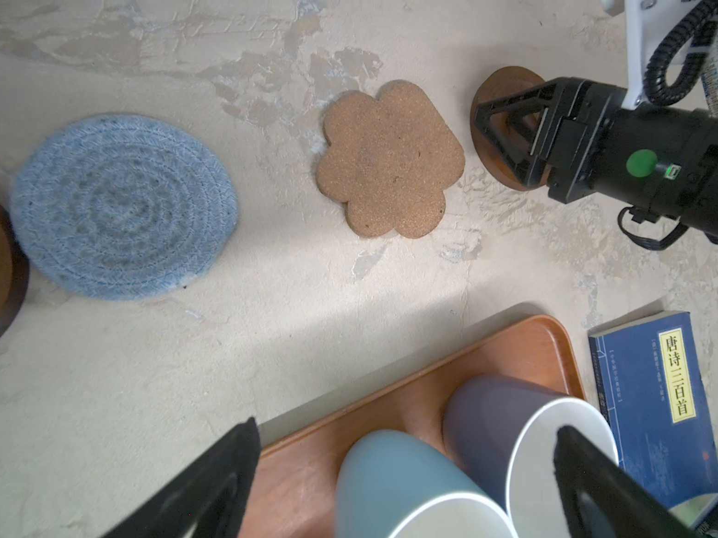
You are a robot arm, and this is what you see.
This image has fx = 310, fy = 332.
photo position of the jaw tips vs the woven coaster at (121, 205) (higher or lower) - lower
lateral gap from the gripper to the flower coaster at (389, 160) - left 0.9 cm
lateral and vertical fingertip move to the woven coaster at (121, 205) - left 16.6 cm, then up 3.6 cm
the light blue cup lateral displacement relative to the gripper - right 0.4 cm
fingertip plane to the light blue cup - 2.7 cm
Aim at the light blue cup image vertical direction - down
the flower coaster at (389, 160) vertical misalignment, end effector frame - up 4.8 cm
